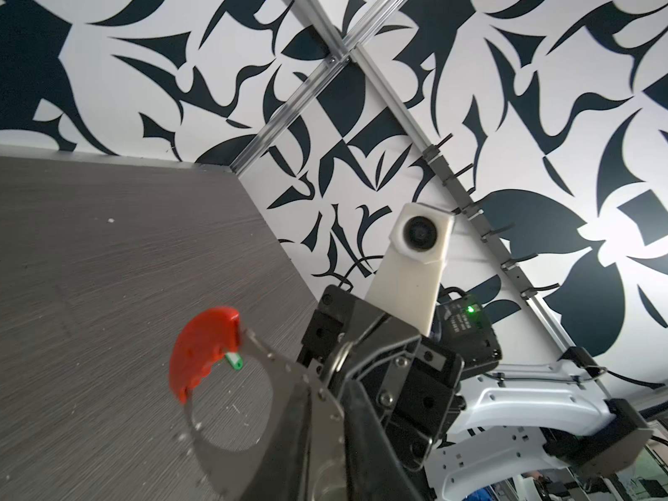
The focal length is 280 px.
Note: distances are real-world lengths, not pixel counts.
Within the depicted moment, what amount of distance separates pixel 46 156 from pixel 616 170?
101.0cm

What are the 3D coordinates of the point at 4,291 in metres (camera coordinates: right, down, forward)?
(-0.349, 0.041, 0.284)

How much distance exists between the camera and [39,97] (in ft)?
1.160

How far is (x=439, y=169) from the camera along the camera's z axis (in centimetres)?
67.0

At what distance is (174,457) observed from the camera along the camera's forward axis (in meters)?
0.333

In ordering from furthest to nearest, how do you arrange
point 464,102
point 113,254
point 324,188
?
point 324,188 > point 464,102 > point 113,254

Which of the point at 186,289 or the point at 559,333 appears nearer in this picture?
the point at 186,289

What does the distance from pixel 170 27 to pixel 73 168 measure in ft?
0.818

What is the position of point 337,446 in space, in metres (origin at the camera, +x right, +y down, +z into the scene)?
(0.001, 0.065, 0.102)

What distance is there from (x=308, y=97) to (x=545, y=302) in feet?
2.424

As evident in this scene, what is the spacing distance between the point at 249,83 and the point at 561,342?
0.884 meters

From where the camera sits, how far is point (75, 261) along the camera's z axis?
0.352m

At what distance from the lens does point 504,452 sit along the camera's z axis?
400 mm

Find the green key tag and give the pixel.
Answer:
(234, 360)

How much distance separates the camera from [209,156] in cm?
71.5

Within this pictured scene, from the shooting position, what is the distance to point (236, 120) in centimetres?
66.5

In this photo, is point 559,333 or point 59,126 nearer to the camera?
point 59,126

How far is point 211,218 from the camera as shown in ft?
2.026
